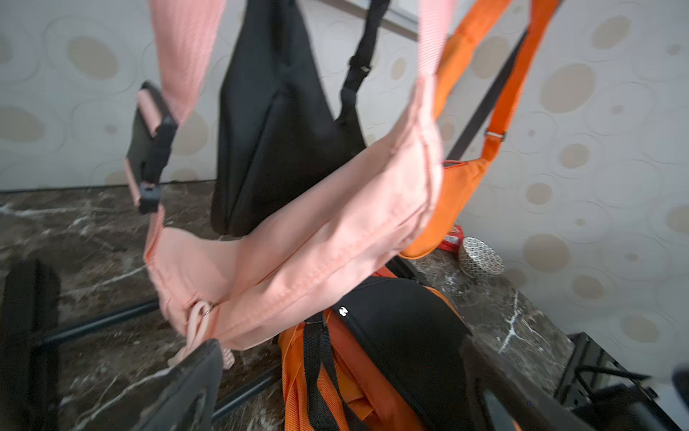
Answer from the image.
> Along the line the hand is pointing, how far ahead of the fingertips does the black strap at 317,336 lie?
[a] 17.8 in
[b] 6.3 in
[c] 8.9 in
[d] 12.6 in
b
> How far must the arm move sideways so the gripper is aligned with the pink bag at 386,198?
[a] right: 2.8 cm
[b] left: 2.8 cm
a
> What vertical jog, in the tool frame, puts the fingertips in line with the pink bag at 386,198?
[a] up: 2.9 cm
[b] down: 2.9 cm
a
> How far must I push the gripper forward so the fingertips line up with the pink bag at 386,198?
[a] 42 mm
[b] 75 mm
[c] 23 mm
b
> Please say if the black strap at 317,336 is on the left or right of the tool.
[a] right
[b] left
b
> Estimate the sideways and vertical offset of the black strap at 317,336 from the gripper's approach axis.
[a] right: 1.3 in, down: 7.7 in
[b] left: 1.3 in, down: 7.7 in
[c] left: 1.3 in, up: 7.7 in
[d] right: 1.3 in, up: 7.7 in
b
